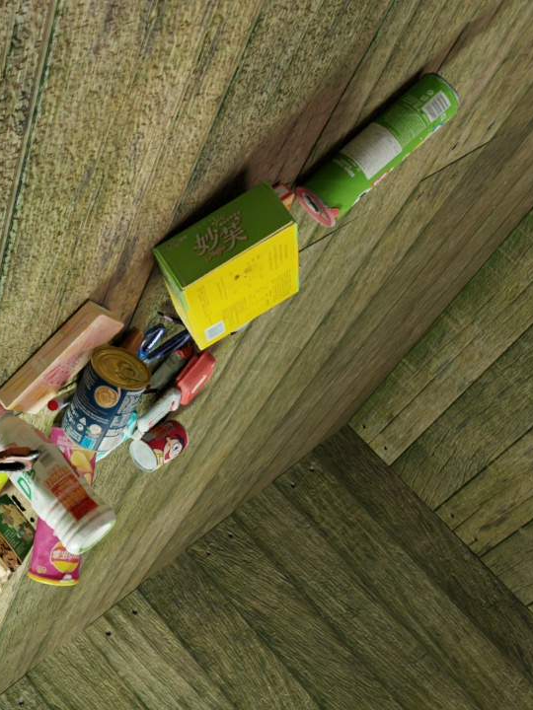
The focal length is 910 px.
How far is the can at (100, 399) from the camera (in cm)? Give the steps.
Edges: (127, 350), (81, 447)
Physical size across the view ≈ 12.9 cm
Size in pixels = √((127 − 81)² + (447 − 350)²) = 107 px
Depth = focal length × physical size ÷ size in pixels = 910 × 12.9 ÷ 107 = 109.7 cm
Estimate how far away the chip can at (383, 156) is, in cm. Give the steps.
Edges: (308, 212), (450, 84)
Physical size across the view ≈ 25.6 cm
Size in pixels = √((450 − 308)² + (212 − 84)²) = 191 px
Depth = focal length × physical size ÷ size in pixels = 910 × 25.6 ÷ 191 = 122.0 cm
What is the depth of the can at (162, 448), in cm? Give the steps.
Edges: (133, 462), (184, 428)
Physical size across the view ≈ 11.1 cm
Size in pixels = √((184 − 133)² + (462 − 428)²) = 61 px
Depth = focal length × physical size ÷ size in pixels = 910 × 11.1 ÷ 61 = 165.6 cm
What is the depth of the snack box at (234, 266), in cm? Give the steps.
Edges: (172, 303), (297, 226)
Physical size across the view ≈ 18.0 cm
Size in pixels = √((297 − 172)² + (303 − 226)²) = 147 px
Depth = focal length × physical size ÷ size in pixels = 910 × 18.0 ÷ 147 = 111.4 cm
